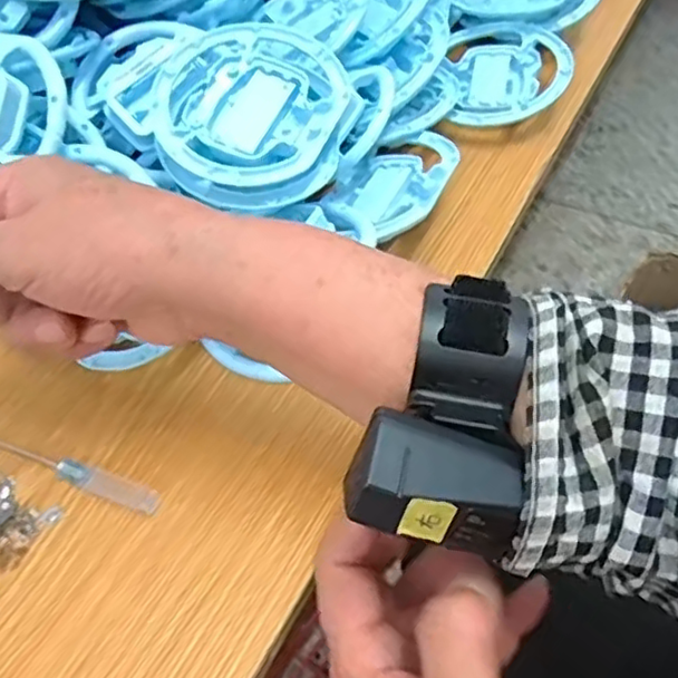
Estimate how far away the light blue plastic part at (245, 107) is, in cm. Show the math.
Edges: (154, 118), (357, 118)
True size ≈ 11.1 cm
Apparent size = 357 - 154 = 203 px
Focal length ≈ 720 px
Distance from the camera = focal length * true size / apparent size = 720 * 11.1 / 203 = 39.4 cm
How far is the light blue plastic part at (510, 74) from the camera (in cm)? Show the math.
Edges: (455, 72), (574, 72)
True size ≈ 8.2 cm
Apparent size = 574 - 455 = 119 px
Distance from the camera = focal length * true size / apparent size = 720 * 8.2 / 119 = 49.6 cm
